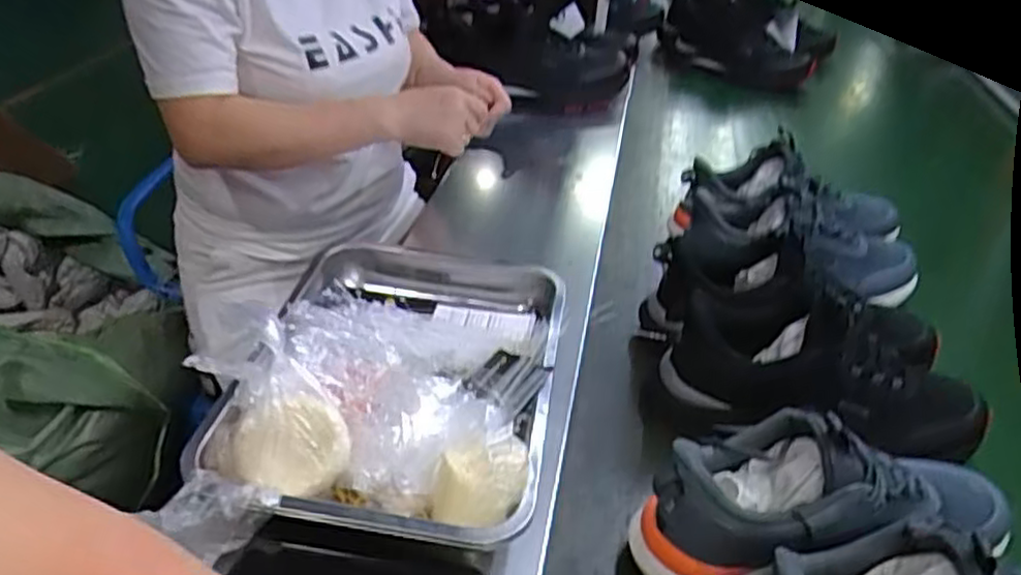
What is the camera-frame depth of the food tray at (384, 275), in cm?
65.6
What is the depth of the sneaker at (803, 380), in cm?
66.7
